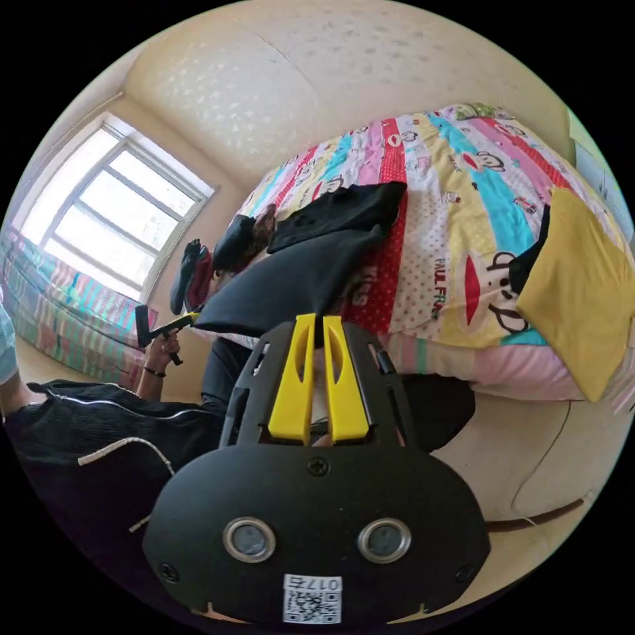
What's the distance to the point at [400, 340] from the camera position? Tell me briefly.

The point at [400, 340] sits 28.2 centimeters from the camera.

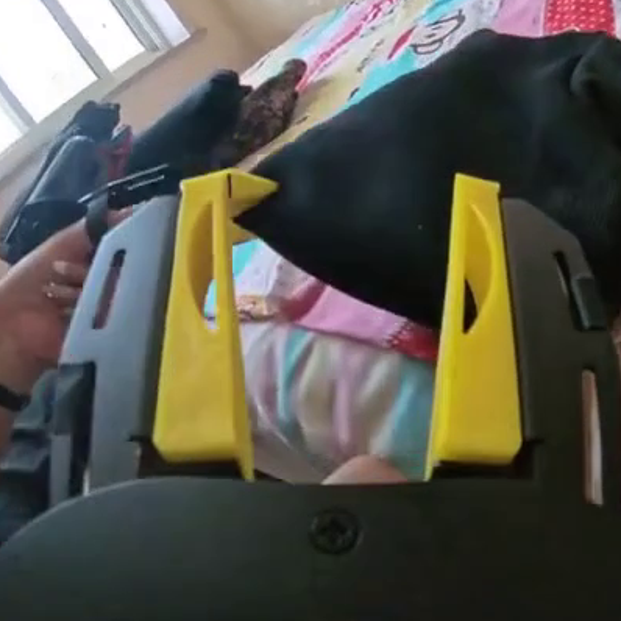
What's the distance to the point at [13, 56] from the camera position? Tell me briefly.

The point at [13, 56] sits 125.8 centimeters from the camera.

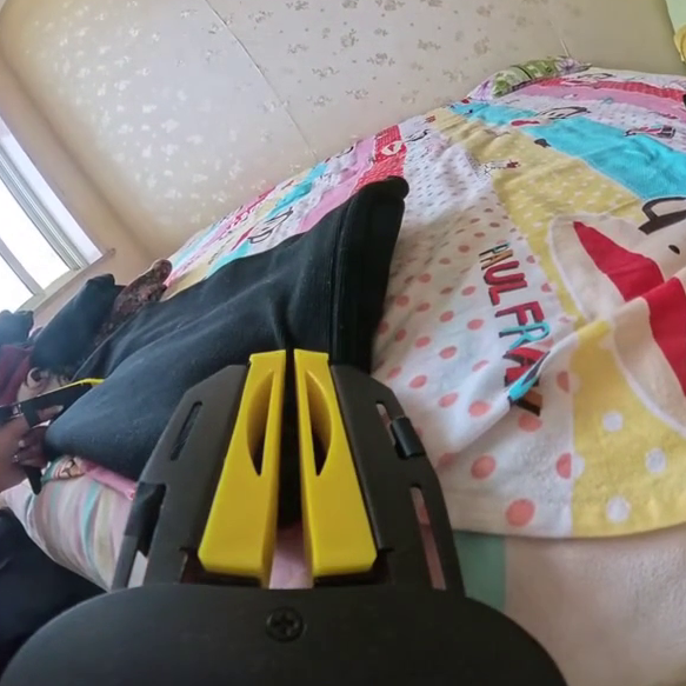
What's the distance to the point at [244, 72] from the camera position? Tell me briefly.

The point at [244, 72] sits 107.7 centimeters from the camera.

